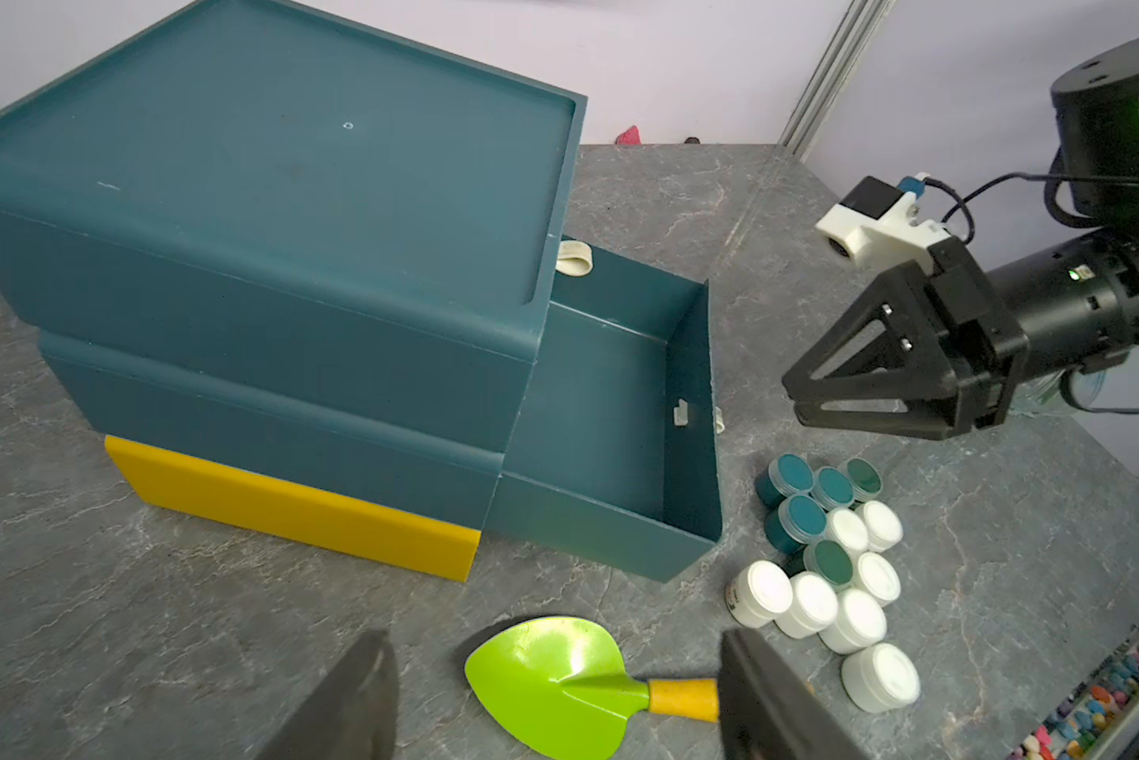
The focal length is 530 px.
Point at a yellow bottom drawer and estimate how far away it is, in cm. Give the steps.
Pixel: (293, 506)
Endpoints: (118, 467), (473, 558)
Apparent span = √((473 − 118)² + (558 − 467)²) = 366 px
Actual span ≈ 19.4 cm
Depth = focal length × actual span ÷ apparent span = 530 × 19.4 ÷ 366 = 28.1 cm
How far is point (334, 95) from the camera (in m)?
0.249
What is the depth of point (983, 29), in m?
0.674
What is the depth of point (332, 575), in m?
0.329
